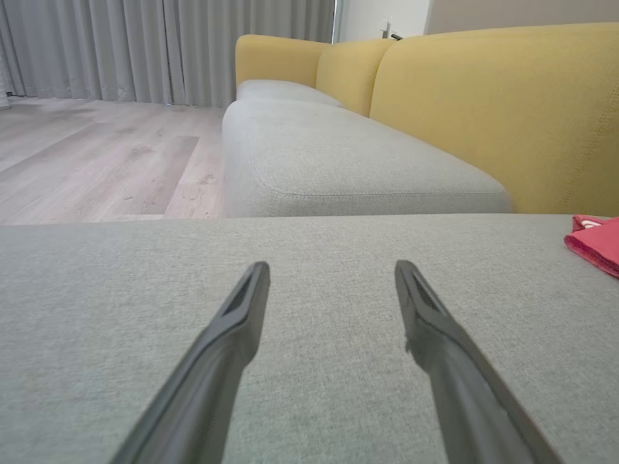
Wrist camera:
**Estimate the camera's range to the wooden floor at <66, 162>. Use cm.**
Around 149.5 cm.

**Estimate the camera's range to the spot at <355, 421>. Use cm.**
Around 13.0 cm.

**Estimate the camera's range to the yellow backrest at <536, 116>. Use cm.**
Around 62.6 cm.

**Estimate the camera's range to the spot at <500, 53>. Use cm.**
Around 74.2 cm.

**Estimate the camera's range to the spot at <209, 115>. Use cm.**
Around 287.6 cm.

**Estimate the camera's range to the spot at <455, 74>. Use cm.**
Around 89.3 cm.

